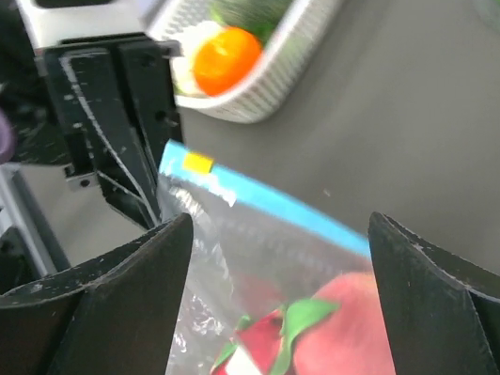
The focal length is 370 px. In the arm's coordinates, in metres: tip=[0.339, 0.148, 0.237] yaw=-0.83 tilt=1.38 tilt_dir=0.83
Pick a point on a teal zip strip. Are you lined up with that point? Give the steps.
Teal zip strip: pixel (272, 210)
Where the gripper would land if lowered straight down: (387, 300)
Offset right in the image ≈ -0.023 m
Offset up in the image ≈ 0.021 m
Image right, in the arm's axes = (cos(yaw), sin(yaw)) = (cos(-0.83), sin(-0.83)) = (0.675, -0.738)
Image up, in the arm's axes = (-sin(yaw), cos(yaw)) = (0.738, 0.675)
Move = offset right × image right + offset up × image up = -0.023 × (0.675, -0.738) + 0.021 × (0.738, 0.675) = (0.000, 0.031) m
Target = tip + move = (0.339, 0.148) + (0.000, 0.031) = (0.339, 0.179) m
Distance to move = √(0.000² + 0.031²) = 0.031 m
Lined up (within 0.02 m)? 0.031 ≥ 0.02, so no
